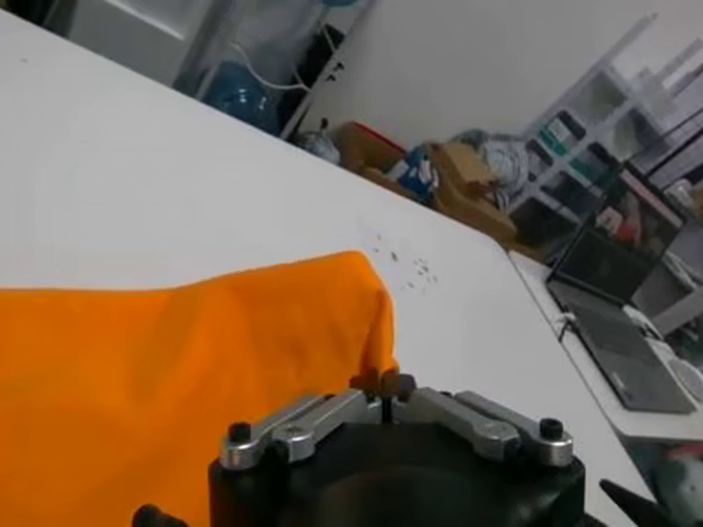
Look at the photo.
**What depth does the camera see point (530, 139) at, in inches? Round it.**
97

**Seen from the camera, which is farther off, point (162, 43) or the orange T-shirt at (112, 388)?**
point (162, 43)

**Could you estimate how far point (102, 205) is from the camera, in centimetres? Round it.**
34

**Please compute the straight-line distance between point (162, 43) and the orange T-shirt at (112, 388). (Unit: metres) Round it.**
1.38

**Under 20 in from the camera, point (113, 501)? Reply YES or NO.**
YES

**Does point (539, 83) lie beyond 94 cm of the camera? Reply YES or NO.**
YES

